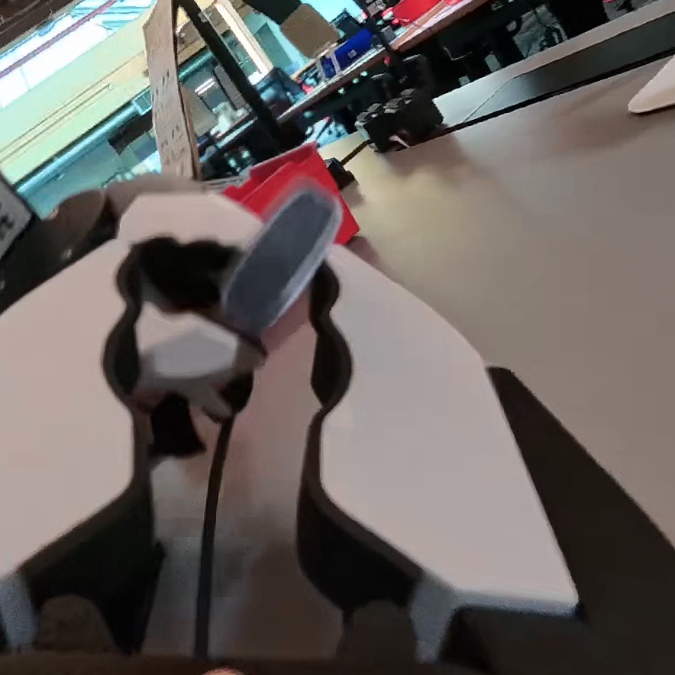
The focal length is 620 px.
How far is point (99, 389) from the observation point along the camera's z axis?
0.084 meters

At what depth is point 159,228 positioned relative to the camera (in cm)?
21.3

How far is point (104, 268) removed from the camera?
4.27 inches

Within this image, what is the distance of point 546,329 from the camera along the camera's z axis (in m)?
0.324

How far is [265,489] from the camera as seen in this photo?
1.148ft

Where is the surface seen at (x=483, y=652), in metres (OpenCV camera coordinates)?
(0.012, 0.030, 0.066)

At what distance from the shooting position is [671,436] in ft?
0.772

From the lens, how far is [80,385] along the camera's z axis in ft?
0.275

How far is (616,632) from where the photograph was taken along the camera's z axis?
69mm

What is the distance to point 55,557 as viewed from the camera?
0.209 feet
